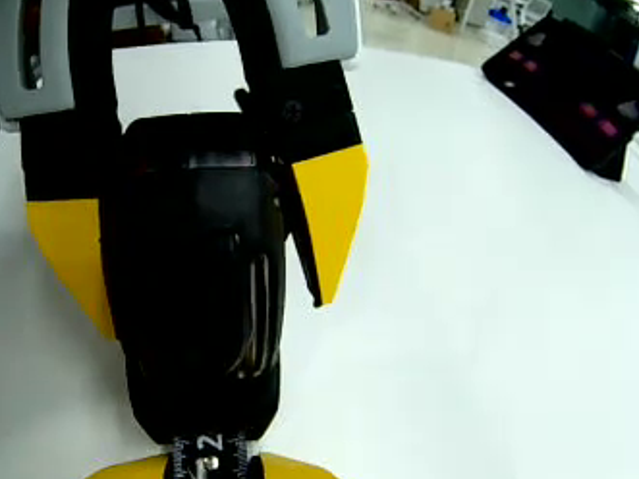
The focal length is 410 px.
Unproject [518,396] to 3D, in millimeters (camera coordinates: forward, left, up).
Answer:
(161, -95, -68)

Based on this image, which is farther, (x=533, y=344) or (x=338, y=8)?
(x=533, y=344)

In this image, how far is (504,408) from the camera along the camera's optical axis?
0.513ft

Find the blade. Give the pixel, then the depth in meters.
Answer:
[209, 458], 0.104 meters

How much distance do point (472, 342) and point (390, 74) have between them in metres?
0.315

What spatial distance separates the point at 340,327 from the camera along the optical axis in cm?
17.1

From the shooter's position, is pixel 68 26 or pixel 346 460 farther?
pixel 346 460

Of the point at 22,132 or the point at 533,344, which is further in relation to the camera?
the point at 533,344

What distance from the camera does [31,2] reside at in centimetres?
7.2

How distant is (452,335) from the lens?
179 mm

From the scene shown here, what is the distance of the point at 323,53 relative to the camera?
9.4 centimetres

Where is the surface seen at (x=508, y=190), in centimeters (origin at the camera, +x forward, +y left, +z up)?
(28.1, -14.3, 3.6)

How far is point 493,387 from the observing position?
0.163 m

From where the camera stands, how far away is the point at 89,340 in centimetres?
14.2

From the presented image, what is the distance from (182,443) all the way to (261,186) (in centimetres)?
7.7

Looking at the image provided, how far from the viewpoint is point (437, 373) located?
0.536ft

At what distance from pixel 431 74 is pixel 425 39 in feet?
10.229

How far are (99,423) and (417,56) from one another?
0.508 metres
